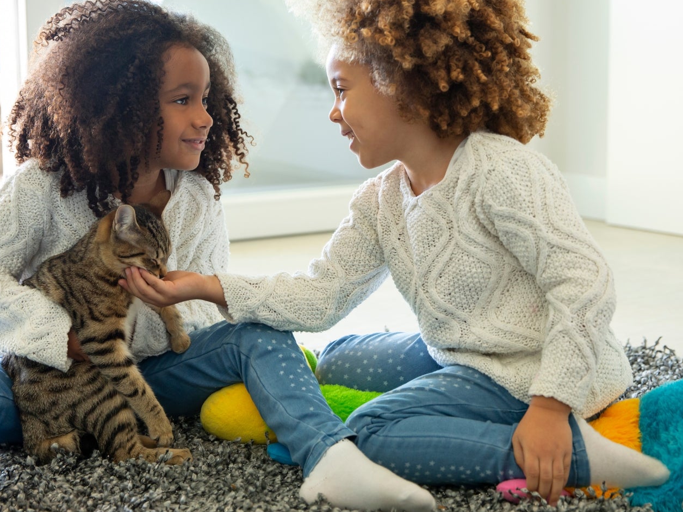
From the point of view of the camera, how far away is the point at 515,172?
1404mm

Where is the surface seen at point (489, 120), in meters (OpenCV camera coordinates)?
(0.23, -0.21, 1.50)

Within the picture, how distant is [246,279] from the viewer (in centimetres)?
157

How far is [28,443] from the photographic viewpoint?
4.89 feet

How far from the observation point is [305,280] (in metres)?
1.60

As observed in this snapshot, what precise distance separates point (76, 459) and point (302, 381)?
0.37 m

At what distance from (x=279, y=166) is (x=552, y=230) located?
253 centimetres

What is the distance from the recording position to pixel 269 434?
61.2 inches

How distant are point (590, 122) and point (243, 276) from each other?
290cm

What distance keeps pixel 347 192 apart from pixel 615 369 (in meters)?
2.54

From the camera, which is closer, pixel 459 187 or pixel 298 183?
pixel 459 187

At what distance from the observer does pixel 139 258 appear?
1529 mm

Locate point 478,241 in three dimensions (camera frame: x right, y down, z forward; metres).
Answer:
(0.21, -0.02, 1.44)

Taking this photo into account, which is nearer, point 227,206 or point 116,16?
point 116,16

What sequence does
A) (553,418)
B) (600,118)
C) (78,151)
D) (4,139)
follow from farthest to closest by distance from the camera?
(600,118)
(4,139)
(78,151)
(553,418)

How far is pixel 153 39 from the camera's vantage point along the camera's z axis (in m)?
1.62

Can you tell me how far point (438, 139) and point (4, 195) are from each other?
723mm

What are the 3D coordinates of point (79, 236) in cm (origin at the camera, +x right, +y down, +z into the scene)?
(-46, -3, 164)

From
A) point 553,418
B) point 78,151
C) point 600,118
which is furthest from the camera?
point 600,118

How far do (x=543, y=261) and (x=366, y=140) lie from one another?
0.36 meters

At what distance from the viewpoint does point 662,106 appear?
365 centimetres

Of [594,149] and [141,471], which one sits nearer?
[141,471]

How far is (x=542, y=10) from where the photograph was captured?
4163 millimetres
